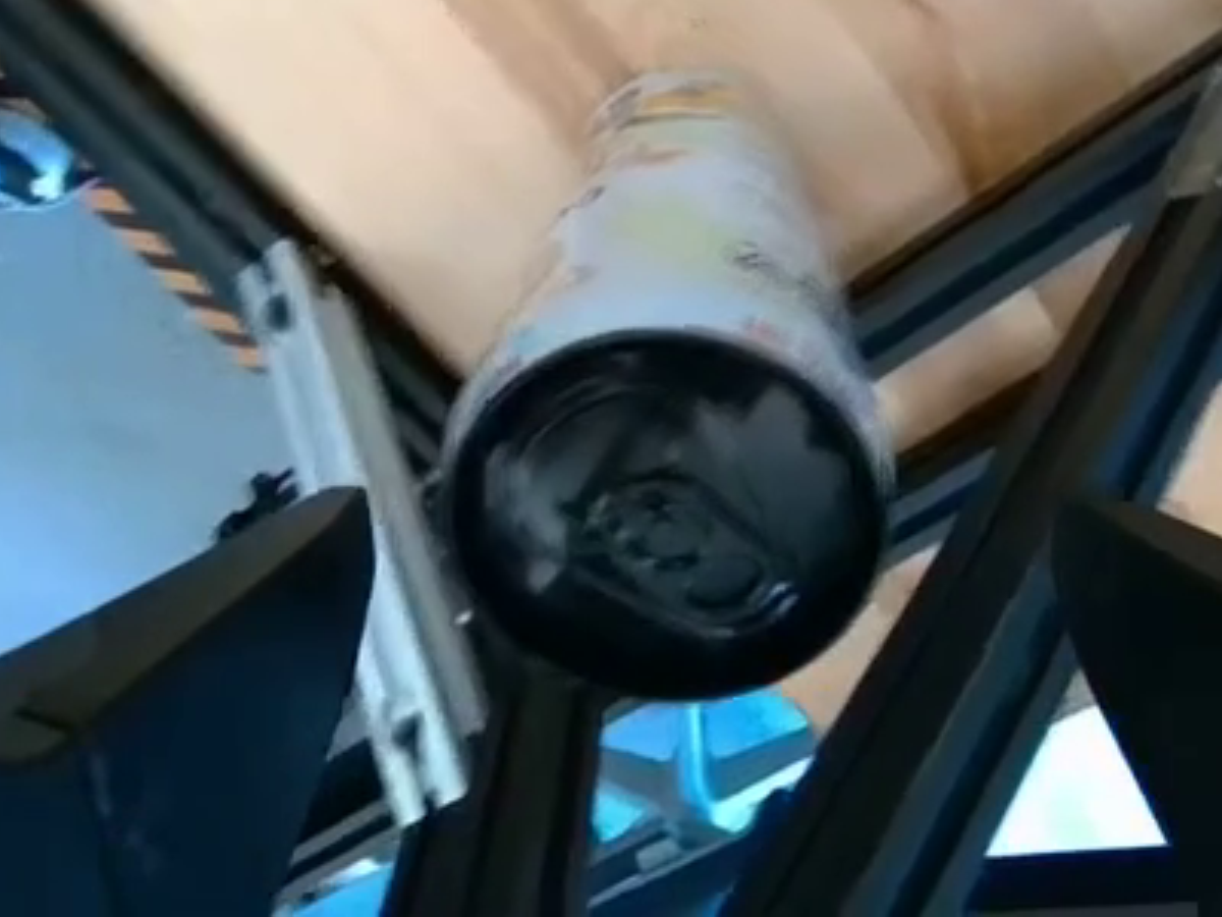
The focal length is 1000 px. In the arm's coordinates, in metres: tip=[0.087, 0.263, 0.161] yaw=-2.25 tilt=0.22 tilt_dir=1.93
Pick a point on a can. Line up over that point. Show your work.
Can: pixel (673, 383)
Where the gripper would land: (728, 468)
Gap right in the image: about -0.007 m
Gap up in the image: about 0.011 m
Image right, in the arm's axes = (cos(yaw), sin(yaw)) = (cos(-2.25), sin(-2.25)) = (-0.628, -0.778)
Image up, in the arm's axes = (-sin(yaw), cos(yaw)) = (0.778, -0.628)
Move = gap right * image right + gap up * image up = -0.007 * (-0.628, -0.778) + 0.011 * (0.778, -0.628) = (0.013, -0.001) m
Goal = tip + move = (0.087, 0.263) + (0.013, -0.001) = (0.100, 0.262) m
Distance to move = sqrt(0.013^2 + (-0.001)^2) = 0.013 m
Already lined up (within 0.02 m)? 0.013 < 0.02, so yes
